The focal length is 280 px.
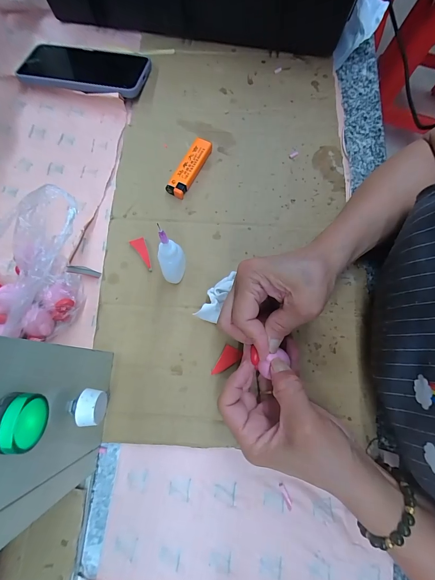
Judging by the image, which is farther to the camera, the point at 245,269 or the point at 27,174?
the point at 27,174

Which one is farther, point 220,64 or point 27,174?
point 220,64

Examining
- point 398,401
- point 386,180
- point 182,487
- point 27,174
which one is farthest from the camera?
point 27,174

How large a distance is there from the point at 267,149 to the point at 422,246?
0.726ft

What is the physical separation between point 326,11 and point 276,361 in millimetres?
386

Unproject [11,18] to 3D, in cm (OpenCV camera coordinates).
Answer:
(-29.4, -38.8, 39.9)

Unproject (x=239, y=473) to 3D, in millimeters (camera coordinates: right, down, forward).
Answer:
(20, 172, 261)

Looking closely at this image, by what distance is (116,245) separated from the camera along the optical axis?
1.042 feet

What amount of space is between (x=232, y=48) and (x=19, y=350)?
18.46 inches

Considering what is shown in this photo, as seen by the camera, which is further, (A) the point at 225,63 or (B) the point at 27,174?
(A) the point at 225,63

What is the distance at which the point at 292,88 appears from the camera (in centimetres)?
38.1

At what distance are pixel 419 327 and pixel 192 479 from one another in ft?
0.774

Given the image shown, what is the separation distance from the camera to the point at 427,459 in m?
0.203

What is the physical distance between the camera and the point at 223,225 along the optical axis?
0.327 m

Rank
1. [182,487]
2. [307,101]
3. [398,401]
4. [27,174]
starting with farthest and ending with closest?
[307,101] → [27,174] → [182,487] → [398,401]

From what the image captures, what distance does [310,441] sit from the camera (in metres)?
0.191

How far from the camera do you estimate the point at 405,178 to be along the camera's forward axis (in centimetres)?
28.2

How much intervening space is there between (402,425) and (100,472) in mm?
268

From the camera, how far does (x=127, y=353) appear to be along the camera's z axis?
0.286 metres

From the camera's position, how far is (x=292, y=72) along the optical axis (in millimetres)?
389

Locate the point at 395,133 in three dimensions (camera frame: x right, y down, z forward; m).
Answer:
(0.794, -0.700, 1.249)

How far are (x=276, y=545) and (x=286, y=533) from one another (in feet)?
0.044

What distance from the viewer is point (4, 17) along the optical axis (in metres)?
0.396
